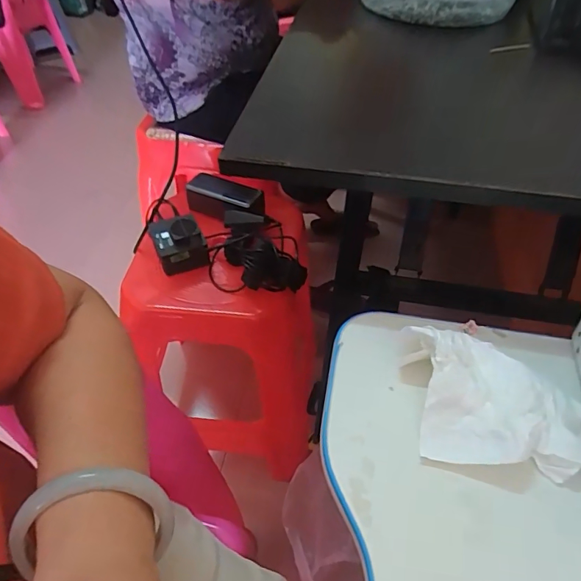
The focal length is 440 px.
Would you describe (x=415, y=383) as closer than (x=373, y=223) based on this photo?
Yes

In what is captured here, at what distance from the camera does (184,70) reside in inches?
32.97

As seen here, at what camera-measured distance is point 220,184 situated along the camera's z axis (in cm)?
77.6

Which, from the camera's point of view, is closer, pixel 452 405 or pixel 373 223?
pixel 452 405

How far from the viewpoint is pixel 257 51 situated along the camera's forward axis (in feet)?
3.02

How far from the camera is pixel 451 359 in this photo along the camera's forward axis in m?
0.32

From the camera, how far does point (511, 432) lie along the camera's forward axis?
293mm

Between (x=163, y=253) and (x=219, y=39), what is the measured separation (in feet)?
1.40

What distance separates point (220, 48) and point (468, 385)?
2.485ft

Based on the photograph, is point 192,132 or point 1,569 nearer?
point 1,569

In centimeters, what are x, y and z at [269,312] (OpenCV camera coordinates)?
(-2.9, 3.6, 63.7)

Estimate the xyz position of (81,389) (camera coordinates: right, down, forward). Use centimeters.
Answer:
(-12.5, 6.0, 26.0)

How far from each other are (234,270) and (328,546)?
46.8cm

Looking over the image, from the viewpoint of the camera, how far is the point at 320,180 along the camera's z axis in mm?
370

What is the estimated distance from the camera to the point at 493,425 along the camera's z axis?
11.83 inches

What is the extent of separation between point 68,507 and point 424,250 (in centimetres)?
144.6

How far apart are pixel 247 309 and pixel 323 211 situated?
93.3cm

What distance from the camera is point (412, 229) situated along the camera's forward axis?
1.49 m

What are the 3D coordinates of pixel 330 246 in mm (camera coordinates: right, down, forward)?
(139, -141, 1524)

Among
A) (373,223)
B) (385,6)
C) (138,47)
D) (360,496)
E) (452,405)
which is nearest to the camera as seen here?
(360,496)

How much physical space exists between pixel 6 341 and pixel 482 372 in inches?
12.36

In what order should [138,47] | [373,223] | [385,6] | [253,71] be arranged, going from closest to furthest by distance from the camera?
[385,6], [138,47], [253,71], [373,223]

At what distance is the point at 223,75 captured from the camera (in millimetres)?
861
